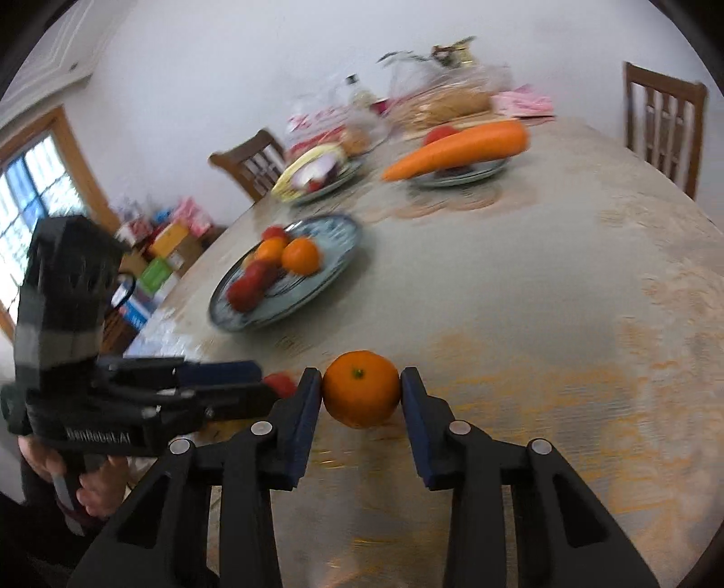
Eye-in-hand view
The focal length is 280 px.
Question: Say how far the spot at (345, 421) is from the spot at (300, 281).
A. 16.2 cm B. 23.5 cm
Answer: A

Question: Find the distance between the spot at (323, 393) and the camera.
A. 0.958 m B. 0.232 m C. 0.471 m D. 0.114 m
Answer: D

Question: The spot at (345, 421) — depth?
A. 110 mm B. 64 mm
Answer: A

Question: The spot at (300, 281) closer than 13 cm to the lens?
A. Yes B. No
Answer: B

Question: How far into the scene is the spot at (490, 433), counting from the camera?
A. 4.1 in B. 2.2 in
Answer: A

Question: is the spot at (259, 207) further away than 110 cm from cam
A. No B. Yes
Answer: A

